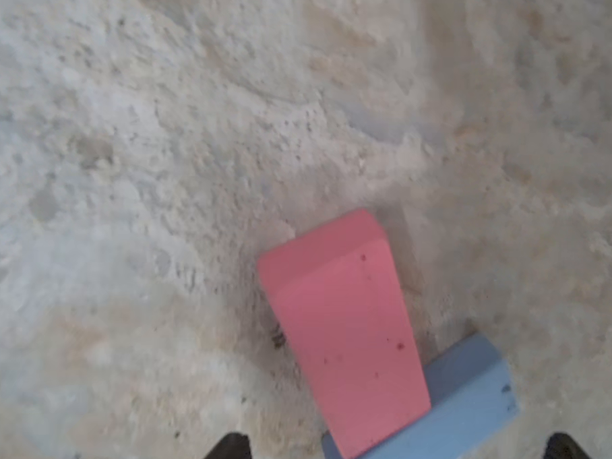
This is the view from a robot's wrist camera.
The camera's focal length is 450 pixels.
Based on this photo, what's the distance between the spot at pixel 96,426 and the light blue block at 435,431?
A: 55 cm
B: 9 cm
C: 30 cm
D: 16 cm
B: 9 cm
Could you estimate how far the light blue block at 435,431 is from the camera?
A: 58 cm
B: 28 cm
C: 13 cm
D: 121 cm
C: 13 cm
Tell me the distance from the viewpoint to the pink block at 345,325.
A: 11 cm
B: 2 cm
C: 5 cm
A: 11 cm
